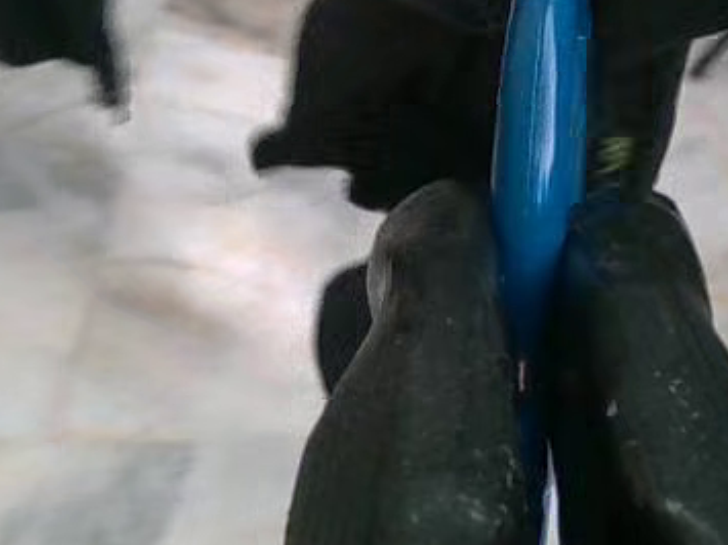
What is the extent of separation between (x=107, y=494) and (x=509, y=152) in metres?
0.79

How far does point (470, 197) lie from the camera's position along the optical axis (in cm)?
9.1

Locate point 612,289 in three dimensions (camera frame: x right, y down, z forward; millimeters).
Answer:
(22, 2, 71)

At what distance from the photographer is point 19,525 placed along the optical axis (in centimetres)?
78.8

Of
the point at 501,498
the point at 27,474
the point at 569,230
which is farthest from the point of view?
the point at 27,474

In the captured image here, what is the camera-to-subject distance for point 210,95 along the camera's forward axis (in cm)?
102.4

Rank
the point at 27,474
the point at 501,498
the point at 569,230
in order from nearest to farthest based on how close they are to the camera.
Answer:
the point at 501,498
the point at 569,230
the point at 27,474

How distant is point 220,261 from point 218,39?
32.5 cm

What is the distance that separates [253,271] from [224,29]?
360 mm

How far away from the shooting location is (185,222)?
938 mm

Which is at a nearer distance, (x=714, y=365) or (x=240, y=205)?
(x=714, y=365)

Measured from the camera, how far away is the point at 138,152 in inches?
38.36

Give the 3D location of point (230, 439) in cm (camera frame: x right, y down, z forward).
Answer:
(-12.6, 16.1, 83.5)

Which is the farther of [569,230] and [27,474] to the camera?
[27,474]

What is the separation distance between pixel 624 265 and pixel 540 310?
0.043 feet

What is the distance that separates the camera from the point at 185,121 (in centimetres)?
100.1

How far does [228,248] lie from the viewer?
3.040ft

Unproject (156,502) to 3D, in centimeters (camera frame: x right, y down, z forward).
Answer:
(-18.8, 21.1, 80.4)

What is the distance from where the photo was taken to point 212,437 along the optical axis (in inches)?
32.86

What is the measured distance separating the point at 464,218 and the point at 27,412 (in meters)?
0.83

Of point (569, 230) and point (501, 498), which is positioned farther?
point (569, 230)

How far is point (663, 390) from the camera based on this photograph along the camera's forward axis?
60 mm

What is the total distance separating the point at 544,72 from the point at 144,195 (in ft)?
2.95
